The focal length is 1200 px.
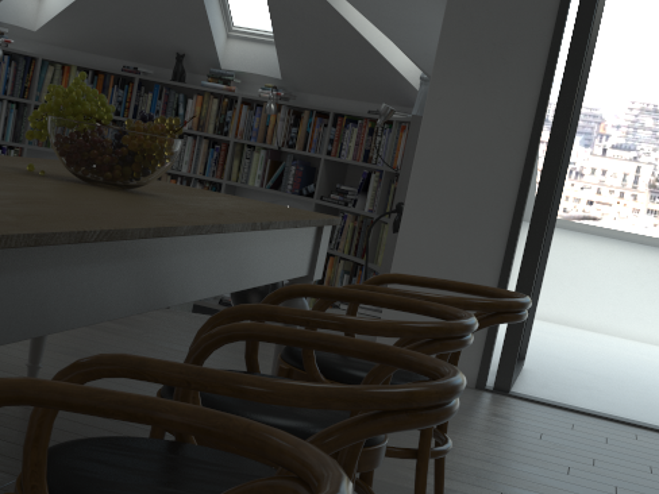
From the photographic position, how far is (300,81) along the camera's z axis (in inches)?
418

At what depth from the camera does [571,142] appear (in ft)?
22.3

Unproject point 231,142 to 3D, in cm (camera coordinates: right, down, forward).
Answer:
(-87, -93, 1062)

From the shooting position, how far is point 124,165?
2954 mm

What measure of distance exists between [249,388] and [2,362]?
3.19 m

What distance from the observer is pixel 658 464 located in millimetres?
4984

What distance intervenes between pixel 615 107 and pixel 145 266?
20959 mm

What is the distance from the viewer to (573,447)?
4984mm

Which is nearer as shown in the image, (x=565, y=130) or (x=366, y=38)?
(x=565, y=130)

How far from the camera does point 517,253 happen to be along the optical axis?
32.0 ft

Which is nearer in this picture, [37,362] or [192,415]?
[192,415]

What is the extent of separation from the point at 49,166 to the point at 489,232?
9.38 feet

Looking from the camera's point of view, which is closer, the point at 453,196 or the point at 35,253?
the point at 35,253

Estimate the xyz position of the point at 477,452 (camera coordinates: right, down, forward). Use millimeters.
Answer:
(550, 772, 4523)

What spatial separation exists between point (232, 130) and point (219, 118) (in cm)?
19

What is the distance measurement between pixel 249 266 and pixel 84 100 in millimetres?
604

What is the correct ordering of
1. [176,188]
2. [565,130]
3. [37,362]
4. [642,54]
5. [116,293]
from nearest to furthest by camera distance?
1. [116,293]
2. [176,188]
3. [37,362]
4. [565,130]
5. [642,54]

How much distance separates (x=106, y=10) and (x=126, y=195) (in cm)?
759

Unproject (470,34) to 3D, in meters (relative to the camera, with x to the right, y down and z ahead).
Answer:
(0.67, -1.02, 5.89)

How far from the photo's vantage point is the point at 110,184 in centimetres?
301

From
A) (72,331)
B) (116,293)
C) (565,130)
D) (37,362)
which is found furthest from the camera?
(565,130)

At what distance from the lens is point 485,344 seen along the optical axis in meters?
5.90

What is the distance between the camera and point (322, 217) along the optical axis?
359 centimetres
